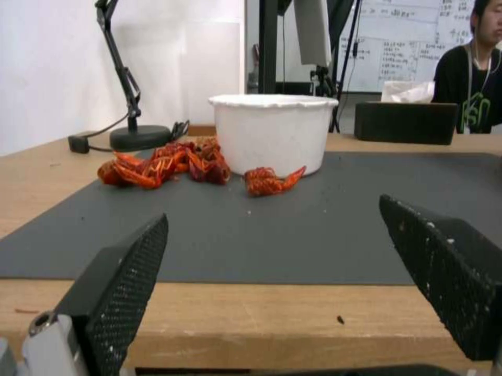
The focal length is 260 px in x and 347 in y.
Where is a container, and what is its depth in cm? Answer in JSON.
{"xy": [277, 132], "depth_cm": 36.9}
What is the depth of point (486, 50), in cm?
153.0
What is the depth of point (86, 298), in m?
0.070
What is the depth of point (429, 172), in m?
0.450
